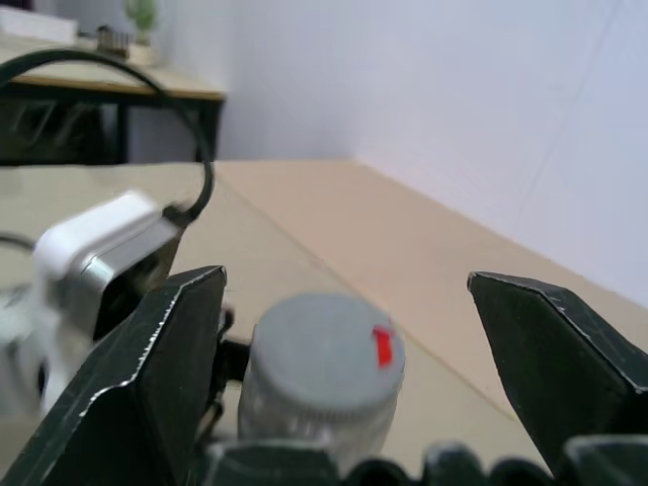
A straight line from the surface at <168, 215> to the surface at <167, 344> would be 0.11 m long.
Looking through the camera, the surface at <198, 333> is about 0.08 m away.
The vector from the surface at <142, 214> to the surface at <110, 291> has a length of 0.03 m.
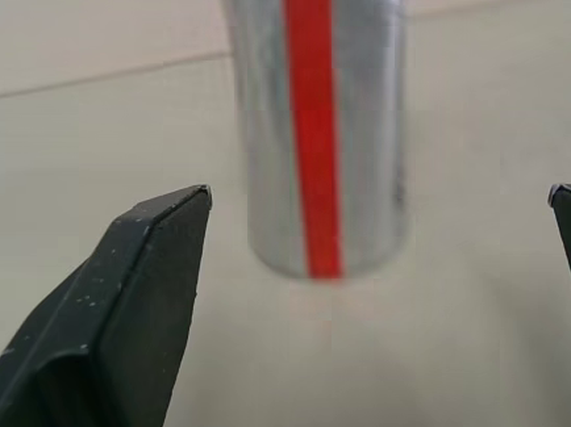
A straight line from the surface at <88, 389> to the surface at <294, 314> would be 0.09 m long.
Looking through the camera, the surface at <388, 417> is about 0.12 m away.
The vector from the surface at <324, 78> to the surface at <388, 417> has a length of 0.08 m.
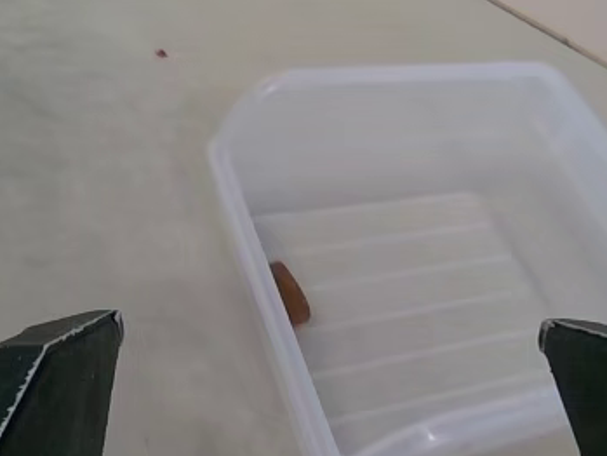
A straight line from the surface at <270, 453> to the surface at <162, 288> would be 0.05 m long.
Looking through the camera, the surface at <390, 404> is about 0.18 m away.
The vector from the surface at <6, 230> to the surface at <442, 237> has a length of 0.13 m.
